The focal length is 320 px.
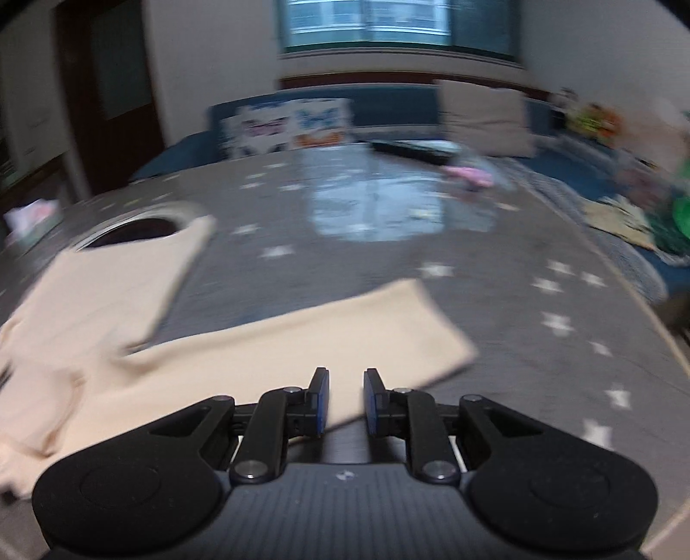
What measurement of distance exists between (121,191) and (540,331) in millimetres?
777

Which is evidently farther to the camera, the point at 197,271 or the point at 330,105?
the point at 330,105

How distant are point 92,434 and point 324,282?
213mm

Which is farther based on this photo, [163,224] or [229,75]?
[229,75]

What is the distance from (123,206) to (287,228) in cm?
38.9

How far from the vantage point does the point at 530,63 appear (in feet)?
5.997

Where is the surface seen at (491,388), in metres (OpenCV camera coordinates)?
(0.087, 0.054, 0.173)

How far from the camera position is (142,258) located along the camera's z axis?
311 millimetres

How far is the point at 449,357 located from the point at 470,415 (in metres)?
0.116

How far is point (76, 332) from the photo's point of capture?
223mm

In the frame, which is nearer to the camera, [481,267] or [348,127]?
[481,267]

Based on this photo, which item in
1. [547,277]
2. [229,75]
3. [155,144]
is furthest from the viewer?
[155,144]

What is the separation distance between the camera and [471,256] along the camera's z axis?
27.4 centimetres

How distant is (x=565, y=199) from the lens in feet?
3.681

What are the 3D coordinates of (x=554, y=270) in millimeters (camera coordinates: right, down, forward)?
(195, -26, 253)

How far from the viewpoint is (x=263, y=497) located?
0.047m

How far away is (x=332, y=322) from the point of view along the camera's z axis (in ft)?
0.705

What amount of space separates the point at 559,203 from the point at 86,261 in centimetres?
157.9

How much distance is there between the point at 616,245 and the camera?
866mm

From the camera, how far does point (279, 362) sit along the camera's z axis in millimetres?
183

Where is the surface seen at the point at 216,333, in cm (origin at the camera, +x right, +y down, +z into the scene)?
(-8.9, 2.4, 20.6)

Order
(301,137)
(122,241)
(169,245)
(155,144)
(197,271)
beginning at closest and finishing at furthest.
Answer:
(197,271) → (169,245) → (122,241) → (301,137) → (155,144)

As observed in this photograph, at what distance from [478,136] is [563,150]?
0.680 meters
